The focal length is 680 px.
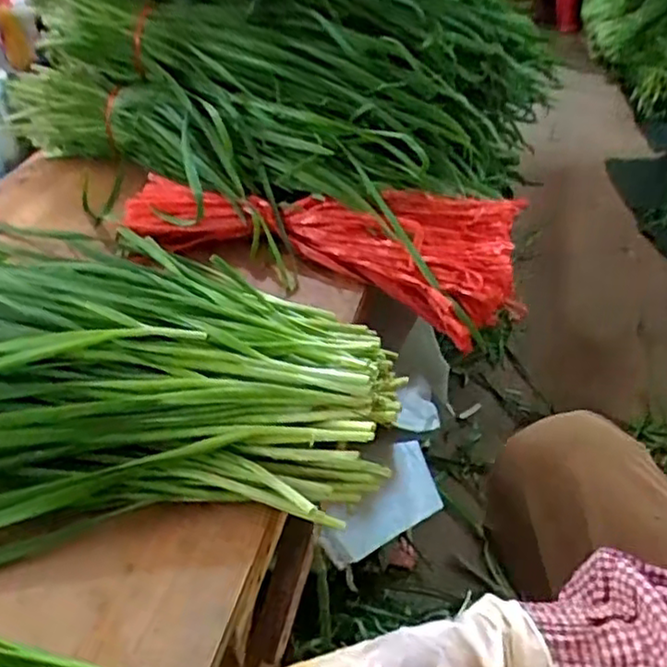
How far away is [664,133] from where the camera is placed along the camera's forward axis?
4.281 feet

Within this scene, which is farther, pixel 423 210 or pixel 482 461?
pixel 482 461

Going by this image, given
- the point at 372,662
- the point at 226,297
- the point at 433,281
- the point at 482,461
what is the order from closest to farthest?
the point at 372,662 → the point at 226,297 → the point at 433,281 → the point at 482,461

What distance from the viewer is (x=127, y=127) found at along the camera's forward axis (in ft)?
2.19

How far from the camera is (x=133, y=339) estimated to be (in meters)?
0.41

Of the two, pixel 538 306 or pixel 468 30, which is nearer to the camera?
pixel 468 30

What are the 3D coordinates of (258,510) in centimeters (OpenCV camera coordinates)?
(-4.3, 10.2, 38.9)

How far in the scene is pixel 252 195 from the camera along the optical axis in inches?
22.72

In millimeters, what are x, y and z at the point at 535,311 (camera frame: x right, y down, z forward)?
(355, -38, 1191)

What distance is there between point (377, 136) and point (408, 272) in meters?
0.13

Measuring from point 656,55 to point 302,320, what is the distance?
1.22 m

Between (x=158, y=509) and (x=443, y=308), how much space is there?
244 mm

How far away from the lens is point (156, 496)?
1.293 feet

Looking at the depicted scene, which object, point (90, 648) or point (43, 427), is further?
point (43, 427)

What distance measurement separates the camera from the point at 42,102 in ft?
2.26

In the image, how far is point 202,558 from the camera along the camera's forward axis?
0.38m

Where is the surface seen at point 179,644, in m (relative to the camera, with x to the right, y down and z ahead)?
(-0.078, 0.158, 0.344)

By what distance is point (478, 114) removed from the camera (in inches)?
23.27

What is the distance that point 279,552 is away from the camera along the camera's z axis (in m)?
0.47

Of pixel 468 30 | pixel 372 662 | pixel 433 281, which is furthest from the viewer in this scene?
pixel 468 30

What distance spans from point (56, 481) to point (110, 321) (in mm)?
99

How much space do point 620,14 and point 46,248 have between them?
1.22 m

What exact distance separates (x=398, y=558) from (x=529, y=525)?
0.42m
